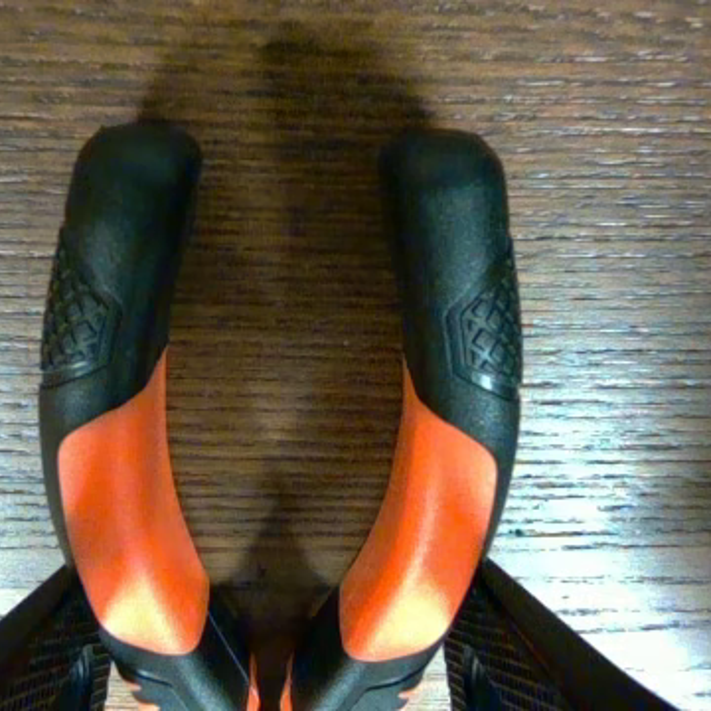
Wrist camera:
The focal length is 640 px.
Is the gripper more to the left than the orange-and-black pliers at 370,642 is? yes
